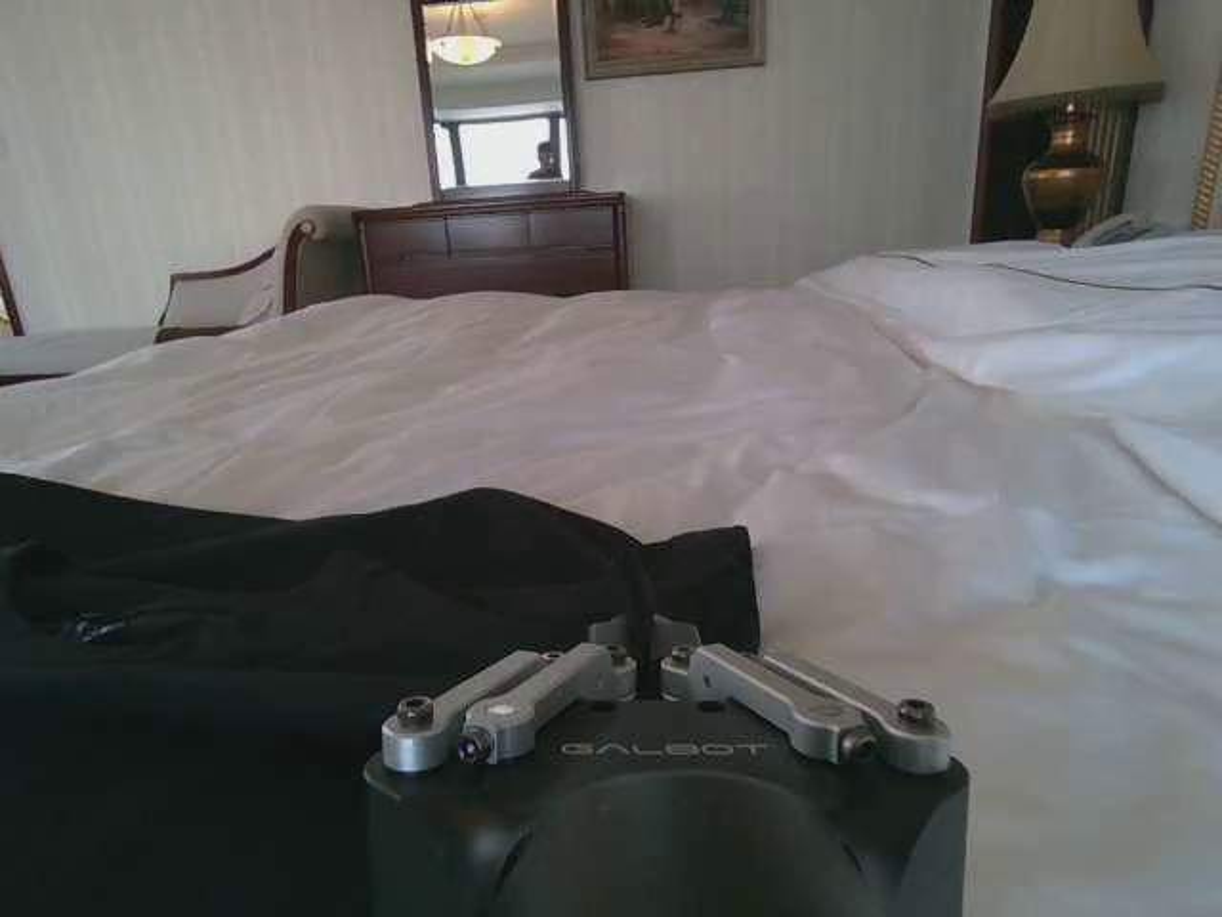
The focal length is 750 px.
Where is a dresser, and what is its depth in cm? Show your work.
Location: (548, 243)
Edge pixels: (361, 254), (626, 241)
Size in pixels = √((626 − 361)² + (254 − 241)²) = 265 px
Physical size ≈ 114.3 cm
Depth = focal length × physical size ÷ size in pixels = 750 × 114.3 ÷ 265 = 323.5 cm
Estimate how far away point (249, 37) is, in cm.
341.4
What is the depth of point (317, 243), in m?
3.05
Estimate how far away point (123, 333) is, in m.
3.63
